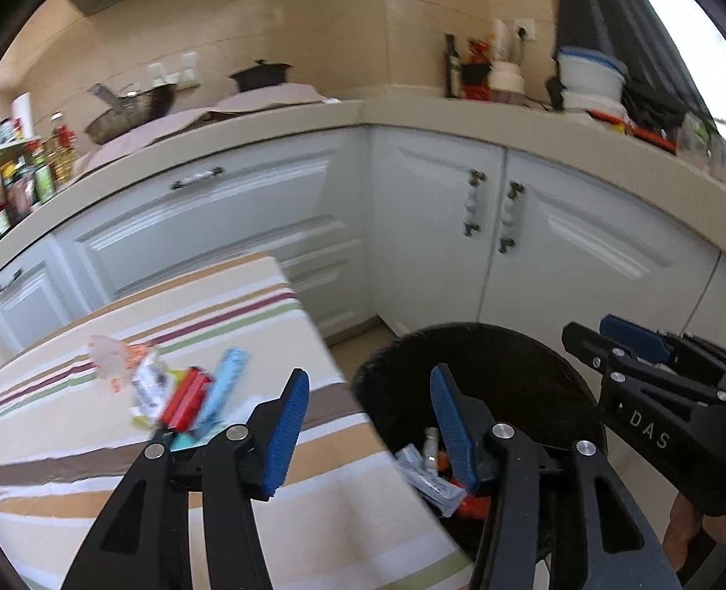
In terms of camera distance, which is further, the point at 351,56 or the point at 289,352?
the point at 351,56

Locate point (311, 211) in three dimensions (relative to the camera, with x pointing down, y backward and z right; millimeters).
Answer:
(-205, -701, -127)

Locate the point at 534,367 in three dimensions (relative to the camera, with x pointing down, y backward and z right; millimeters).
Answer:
(87, -304, 206)

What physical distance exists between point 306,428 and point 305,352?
67mm

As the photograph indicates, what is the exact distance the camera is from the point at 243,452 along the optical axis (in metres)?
0.069

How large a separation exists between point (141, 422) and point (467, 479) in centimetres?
23.4

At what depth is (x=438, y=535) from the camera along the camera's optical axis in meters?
0.111

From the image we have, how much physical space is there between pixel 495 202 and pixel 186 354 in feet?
1.519

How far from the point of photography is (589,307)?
1.066 feet

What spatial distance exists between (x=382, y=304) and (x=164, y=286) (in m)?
0.696

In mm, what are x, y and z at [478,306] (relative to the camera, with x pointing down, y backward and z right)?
(22, -551, 227)

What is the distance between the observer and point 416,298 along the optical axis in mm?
748

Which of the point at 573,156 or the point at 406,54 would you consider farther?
the point at 406,54

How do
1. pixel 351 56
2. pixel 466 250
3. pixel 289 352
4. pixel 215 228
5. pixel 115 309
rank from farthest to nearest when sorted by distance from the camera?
pixel 351 56 → pixel 215 228 → pixel 466 250 → pixel 115 309 → pixel 289 352

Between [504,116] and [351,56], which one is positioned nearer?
[504,116]

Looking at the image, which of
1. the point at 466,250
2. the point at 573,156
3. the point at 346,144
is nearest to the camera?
the point at 573,156

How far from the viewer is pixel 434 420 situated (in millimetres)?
377

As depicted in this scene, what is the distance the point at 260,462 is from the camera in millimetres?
68

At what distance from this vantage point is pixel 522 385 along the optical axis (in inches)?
12.53

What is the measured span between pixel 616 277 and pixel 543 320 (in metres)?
0.157

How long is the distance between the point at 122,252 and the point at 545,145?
798mm

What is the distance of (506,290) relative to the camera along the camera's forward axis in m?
0.471

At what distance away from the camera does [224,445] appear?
68 mm
